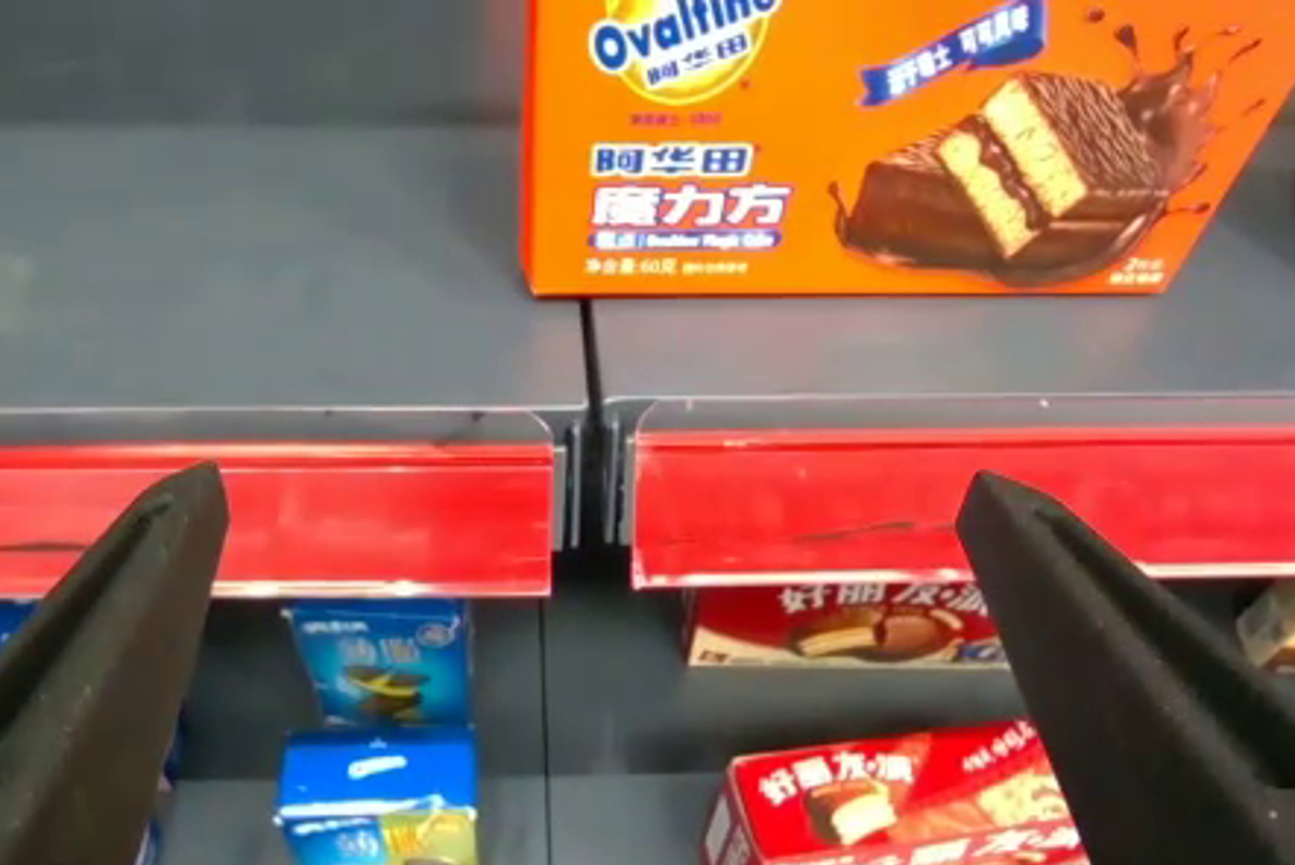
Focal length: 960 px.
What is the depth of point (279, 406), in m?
0.233
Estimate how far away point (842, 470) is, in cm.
22.9
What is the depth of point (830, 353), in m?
0.244
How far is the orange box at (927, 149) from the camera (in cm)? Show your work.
True size ≈ 17.9 cm
Opposite edges: (522, 149), (1255, 149)
Size in pixels = 1255 − 522 = 733 px
Distance = focal length × true size ÷ size in pixels = 960 × 17.9 ÷ 733 = 23.4 cm
